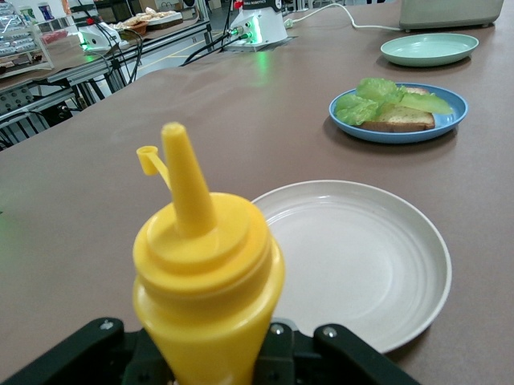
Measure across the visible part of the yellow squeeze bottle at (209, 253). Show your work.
True span ≈ 4.7 cm
Opposite edges: (133, 253), (281, 253)
Span in the image = 281 - 133 = 148 px
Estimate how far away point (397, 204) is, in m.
0.307
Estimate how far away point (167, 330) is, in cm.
9.0
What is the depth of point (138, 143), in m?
0.575
